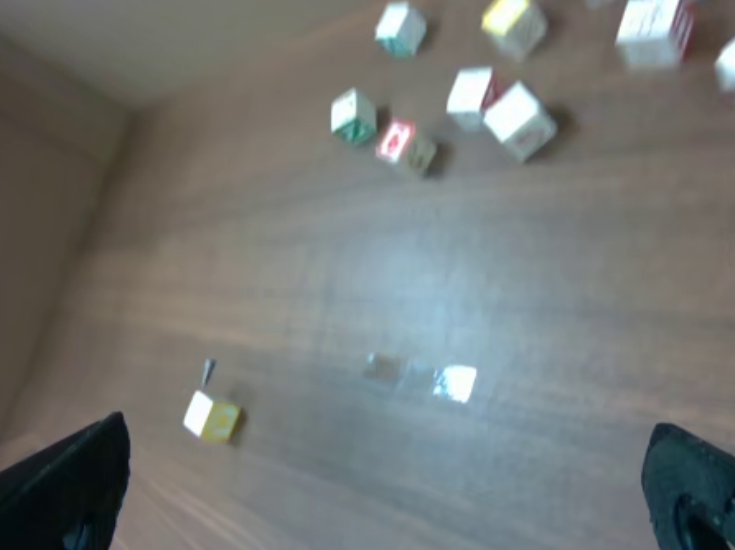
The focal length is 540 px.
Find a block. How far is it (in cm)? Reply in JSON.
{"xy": [514, 25], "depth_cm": 38.3}
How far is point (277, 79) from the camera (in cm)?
65.5
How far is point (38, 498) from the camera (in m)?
0.071
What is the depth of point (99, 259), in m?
0.825
